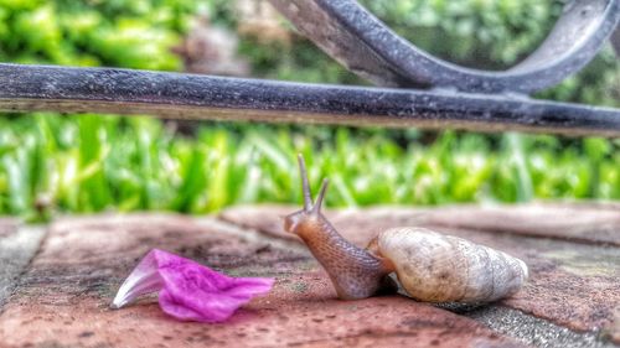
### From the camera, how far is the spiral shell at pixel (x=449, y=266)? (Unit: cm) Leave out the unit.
22.2

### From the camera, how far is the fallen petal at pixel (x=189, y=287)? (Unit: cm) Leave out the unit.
22.3

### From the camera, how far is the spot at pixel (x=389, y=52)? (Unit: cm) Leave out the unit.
26.0

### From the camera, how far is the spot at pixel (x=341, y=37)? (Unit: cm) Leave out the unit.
26.0

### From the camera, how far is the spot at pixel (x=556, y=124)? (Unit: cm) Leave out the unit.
29.1

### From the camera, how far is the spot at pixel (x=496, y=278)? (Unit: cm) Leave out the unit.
22.9

